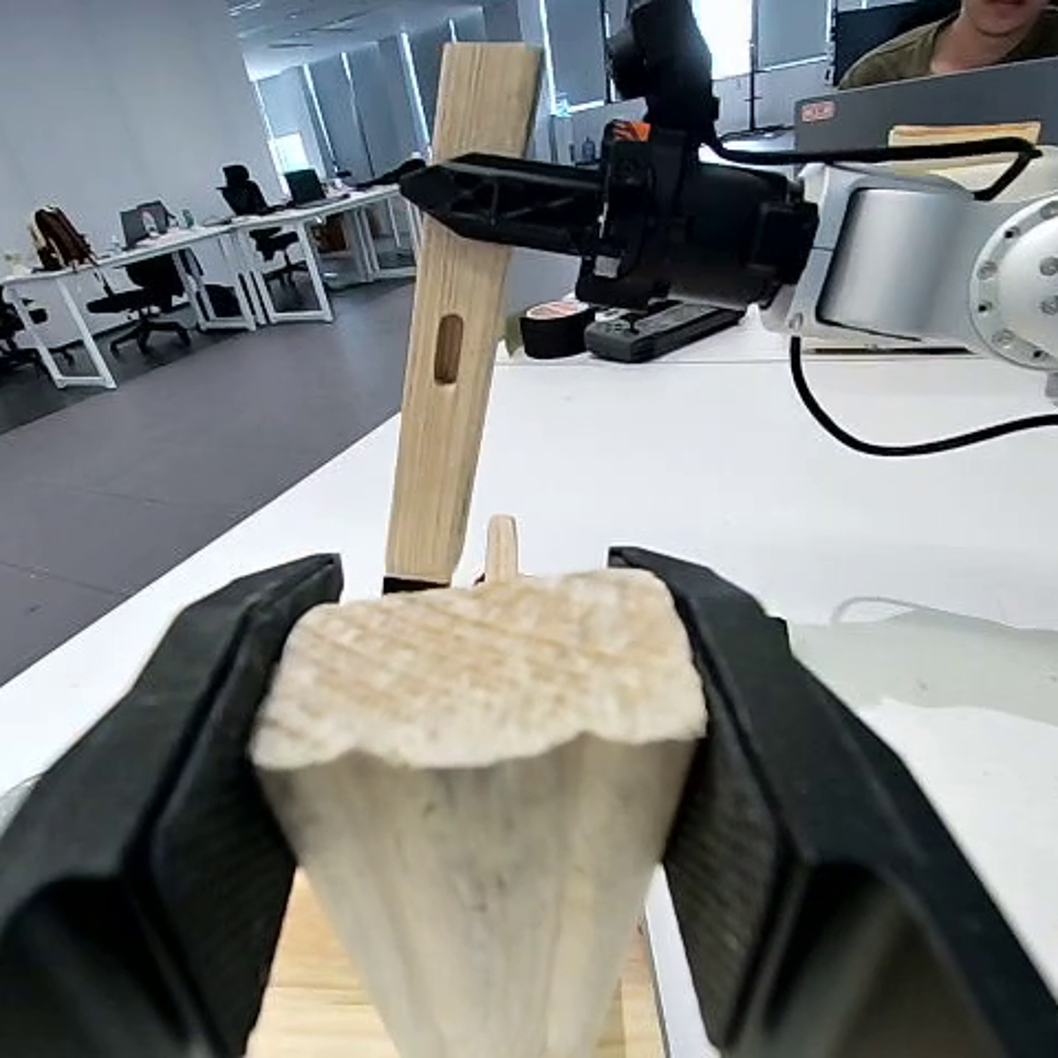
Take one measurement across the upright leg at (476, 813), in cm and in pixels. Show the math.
True size ~ 4.0 cm
Endpoints: (274, 813), (675, 813)
Size in pixels = 675 - 274 = 401 px
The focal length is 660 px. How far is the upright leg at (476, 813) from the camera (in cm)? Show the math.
Distance = focal length * true size / size in pixels = 660 * 4.0 / 401 = 6.6 cm
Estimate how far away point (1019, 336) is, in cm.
23.9
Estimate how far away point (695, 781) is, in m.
0.066
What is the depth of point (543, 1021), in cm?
9.3
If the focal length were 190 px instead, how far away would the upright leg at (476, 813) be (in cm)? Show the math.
Distance = focal length * true size / size in pixels = 190 * 4.0 / 401 = 1.9 cm
